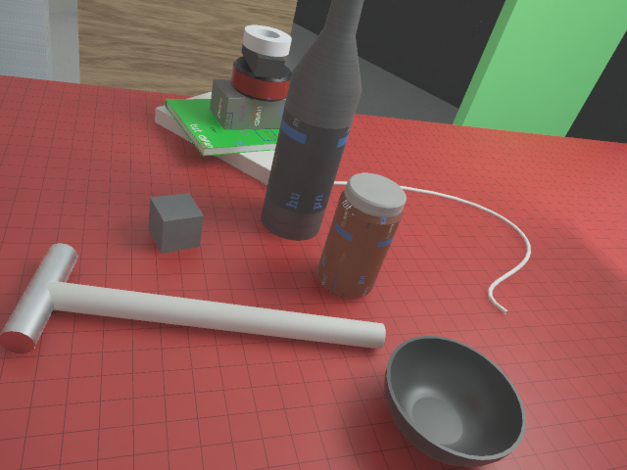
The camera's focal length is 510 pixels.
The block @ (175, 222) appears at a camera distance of 0.528 metres.
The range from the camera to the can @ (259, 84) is 0.696 metres.
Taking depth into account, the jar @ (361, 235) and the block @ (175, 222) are 0.191 metres apart.
